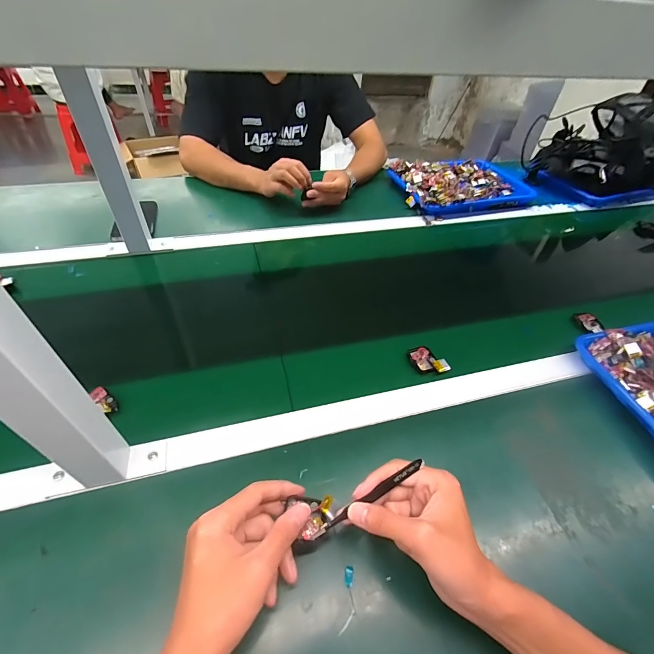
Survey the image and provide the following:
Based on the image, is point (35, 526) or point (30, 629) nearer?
point (30, 629)

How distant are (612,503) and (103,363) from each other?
0.84m

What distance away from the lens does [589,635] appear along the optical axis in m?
0.27

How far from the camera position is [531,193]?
87.6 cm

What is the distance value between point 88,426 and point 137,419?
130 mm

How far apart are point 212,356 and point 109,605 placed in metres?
0.62

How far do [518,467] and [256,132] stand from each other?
1.01 meters

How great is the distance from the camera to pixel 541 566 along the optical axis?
35.1 cm

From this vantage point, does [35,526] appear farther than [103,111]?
No

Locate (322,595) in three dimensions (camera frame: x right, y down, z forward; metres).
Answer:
(-0.004, 0.251, 0.322)

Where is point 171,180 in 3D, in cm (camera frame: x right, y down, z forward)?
(-39.6, -37.4, 88.3)

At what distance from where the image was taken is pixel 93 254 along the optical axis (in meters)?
0.64

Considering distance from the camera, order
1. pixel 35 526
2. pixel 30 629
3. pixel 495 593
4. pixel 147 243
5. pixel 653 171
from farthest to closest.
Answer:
1. pixel 653 171
2. pixel 147 243
3. pixel 35 526
4. pixel 30 629
5. pixel 495 593

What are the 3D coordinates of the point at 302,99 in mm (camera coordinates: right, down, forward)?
(-66, -612, 928)

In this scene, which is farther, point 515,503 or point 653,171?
point 653,171

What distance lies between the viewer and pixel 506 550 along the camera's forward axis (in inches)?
14.17

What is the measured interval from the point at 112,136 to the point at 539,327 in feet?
2.50

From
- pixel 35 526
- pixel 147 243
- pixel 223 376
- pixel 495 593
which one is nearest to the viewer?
pixel 495 593

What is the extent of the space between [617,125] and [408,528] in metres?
1.31

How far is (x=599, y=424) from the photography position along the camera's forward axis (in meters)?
0.48

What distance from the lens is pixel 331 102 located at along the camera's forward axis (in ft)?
3.22

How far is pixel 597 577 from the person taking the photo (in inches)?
13.65

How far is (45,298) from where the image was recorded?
60.1cm
